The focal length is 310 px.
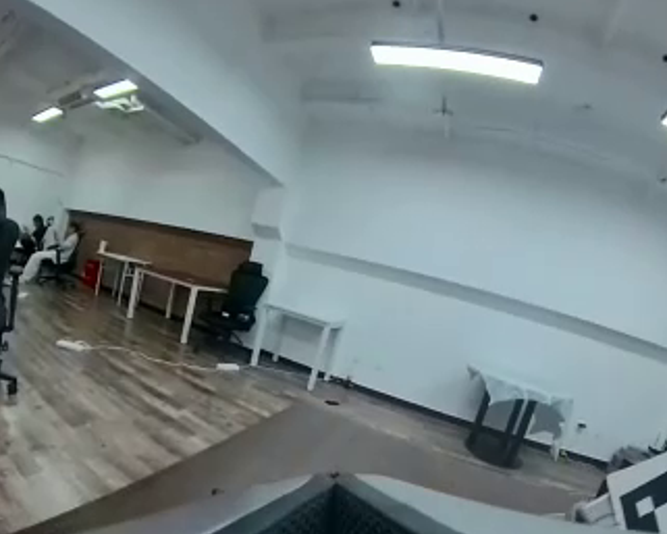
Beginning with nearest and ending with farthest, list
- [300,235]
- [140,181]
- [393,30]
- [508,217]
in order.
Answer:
[393,30] < [508,217] < [300,235] < [140,181]

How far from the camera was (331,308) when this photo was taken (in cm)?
400.8

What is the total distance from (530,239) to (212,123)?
352.4 cm

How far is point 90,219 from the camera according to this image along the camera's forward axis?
5.941 meters

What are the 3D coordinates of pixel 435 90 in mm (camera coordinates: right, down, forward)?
(1141, -2038, 3356)

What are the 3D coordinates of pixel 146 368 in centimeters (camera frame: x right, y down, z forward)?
(-181.4, 93.8, 265.7)

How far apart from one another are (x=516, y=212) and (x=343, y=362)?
2769 mm

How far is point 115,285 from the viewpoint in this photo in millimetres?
5322

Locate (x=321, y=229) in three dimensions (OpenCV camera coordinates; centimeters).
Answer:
(-15.9, -48.6, 407.7)

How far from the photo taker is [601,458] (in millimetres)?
2679

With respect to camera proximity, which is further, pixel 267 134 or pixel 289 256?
pixel 289 256

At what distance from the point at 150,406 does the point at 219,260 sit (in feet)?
9.652

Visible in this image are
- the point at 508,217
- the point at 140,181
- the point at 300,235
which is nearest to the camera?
the point at 508,217

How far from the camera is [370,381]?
3745 millimetres

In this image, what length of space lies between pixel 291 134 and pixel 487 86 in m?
2.344

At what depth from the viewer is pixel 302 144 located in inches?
167.10

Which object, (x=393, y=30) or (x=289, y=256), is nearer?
(x=393, y=30)

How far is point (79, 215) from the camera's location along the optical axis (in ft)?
20.002

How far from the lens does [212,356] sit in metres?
3.610

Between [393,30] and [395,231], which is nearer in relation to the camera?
[393,30]

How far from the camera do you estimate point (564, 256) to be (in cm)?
314.7

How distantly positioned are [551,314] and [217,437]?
11.845 feet

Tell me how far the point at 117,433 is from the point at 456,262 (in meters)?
3.568
